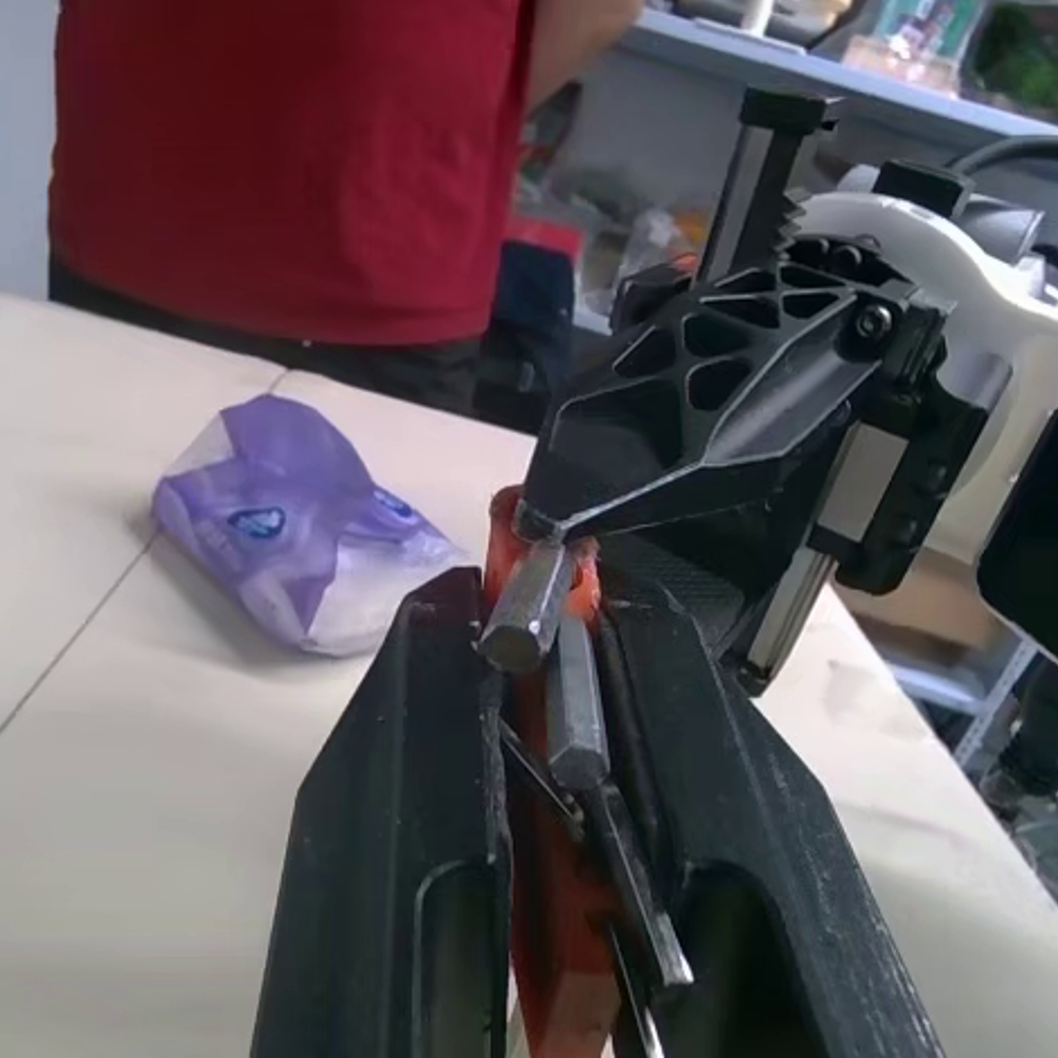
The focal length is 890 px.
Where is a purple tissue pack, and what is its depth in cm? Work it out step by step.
Position in the image: (300, 545)
Endpoints: (235, 599), (363, 467)
Apparent size = sqrt((363 - 235)**2 + (599 - 467)**2) = 184 px
Real size ~ 7.6 cm
Distance = focal length * real size / apparent size = 890 * 7.6 / 184 = 36.8 cm
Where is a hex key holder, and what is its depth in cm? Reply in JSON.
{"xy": [534, 876], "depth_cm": 6.8}
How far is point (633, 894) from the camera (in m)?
0.062
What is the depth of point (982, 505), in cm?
14.4
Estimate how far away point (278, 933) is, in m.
0.060
